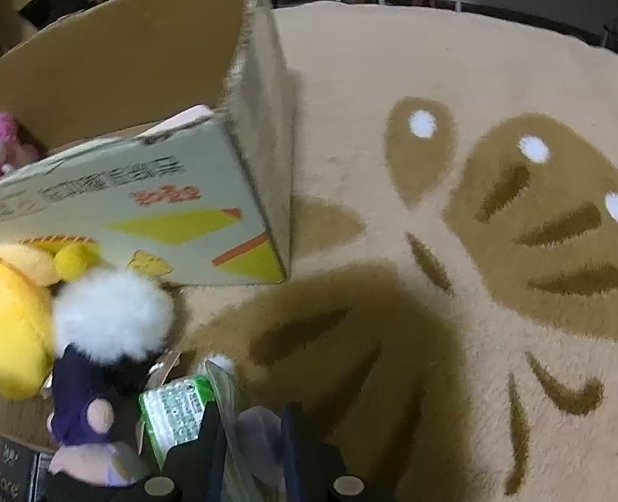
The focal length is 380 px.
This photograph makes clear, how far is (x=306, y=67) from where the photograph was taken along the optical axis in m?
0.28

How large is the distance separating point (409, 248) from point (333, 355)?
0.07 metres

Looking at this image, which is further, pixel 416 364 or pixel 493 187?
pixel 493 187

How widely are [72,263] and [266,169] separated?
94 mm

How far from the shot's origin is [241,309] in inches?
7.38

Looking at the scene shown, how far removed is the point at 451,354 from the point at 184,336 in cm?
13.3

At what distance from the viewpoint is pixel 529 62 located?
27.2 centimetres

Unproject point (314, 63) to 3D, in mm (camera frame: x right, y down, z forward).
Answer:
(9, -156, 287)

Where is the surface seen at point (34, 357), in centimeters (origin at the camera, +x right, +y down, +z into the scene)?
(-13.0, 4.6, 14.1)

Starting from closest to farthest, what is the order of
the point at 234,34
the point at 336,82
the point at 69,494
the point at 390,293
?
the point at 69,494 < the point at 390,293 < the point at 234,34 < the point at 336,82

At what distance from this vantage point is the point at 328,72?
27.8 centimetres

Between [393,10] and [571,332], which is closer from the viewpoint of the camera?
[571,332]

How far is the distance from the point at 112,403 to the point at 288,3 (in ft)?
3.50

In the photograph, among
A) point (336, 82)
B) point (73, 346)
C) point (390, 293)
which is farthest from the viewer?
point (336, 82)

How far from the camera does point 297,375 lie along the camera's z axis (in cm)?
16.8

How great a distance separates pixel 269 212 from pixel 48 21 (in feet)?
3.86

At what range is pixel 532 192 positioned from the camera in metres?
0.20

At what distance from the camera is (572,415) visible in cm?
13.9

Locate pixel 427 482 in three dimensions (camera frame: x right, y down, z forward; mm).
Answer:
(55, 97, 137)

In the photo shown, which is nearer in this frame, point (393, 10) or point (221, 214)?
point (221, 214)

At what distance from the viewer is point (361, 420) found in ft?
0.51

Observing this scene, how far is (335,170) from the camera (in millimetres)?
223

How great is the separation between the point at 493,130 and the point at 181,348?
0.24 meters
